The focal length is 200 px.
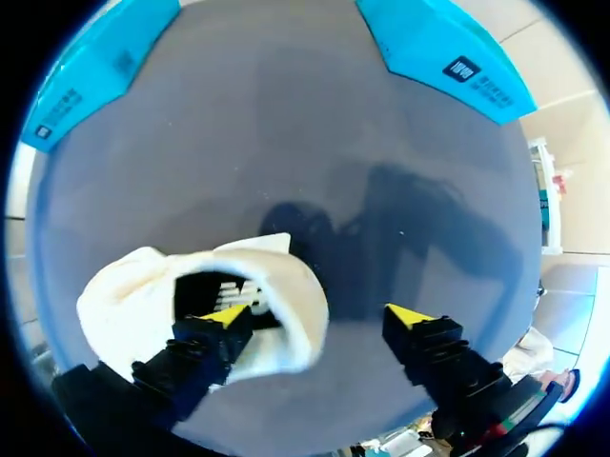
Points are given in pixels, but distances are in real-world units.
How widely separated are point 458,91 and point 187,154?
0.431 metres

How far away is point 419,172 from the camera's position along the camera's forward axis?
0.221 m

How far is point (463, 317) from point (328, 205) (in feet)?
0.943

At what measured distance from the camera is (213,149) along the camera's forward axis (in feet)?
0.561

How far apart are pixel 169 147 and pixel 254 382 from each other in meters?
0.285

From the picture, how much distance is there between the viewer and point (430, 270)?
0.739 feet

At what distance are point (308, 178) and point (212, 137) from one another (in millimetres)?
113

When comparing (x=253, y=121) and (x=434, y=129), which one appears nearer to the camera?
(x=253, y=121)

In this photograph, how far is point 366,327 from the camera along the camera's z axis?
0.207 metres

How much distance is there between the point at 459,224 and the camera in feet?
0.779

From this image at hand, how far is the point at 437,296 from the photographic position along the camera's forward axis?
0.229 meters

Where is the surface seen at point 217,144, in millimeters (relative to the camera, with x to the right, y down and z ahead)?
(-103, -92, 172)

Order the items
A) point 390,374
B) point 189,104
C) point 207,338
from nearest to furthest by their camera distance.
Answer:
point 207,338 < point 189,104 < point 390,374

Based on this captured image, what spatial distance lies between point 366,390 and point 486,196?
368 millimetres

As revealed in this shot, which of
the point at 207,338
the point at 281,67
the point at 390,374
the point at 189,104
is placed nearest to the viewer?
the point at 207,338

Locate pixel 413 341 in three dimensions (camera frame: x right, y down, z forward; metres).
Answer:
(0.042, 0.048, 0.073)

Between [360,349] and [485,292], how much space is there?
0.261 meters

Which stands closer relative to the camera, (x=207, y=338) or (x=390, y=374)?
(x=207, y=338)

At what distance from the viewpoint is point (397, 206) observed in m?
0.213

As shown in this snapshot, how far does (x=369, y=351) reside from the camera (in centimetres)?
20.9

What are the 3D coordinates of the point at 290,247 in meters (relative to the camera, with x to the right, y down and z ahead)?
(-0.027, 0.012, 0.189)

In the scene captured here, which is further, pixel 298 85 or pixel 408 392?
pixel 408 392

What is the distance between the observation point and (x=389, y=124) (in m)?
0.212
